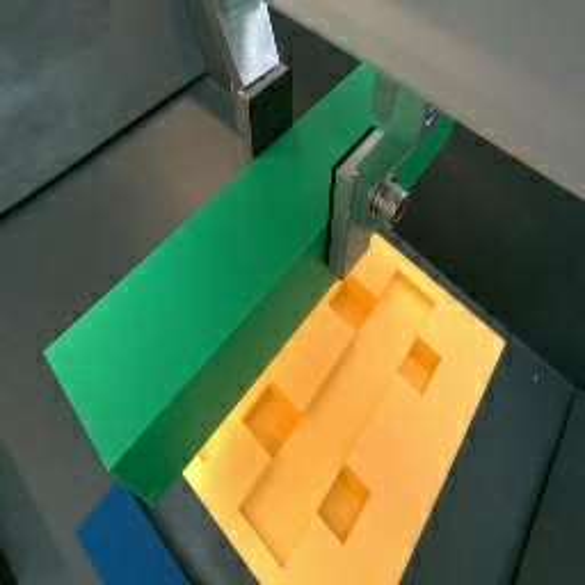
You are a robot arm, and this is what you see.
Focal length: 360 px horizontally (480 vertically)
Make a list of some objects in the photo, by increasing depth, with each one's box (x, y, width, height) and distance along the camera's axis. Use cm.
- blue block: [78, 487, 112, 98]; 23.8 cm
- yellow board with slots: [185, 235, 320, 350]; 25.9 cm

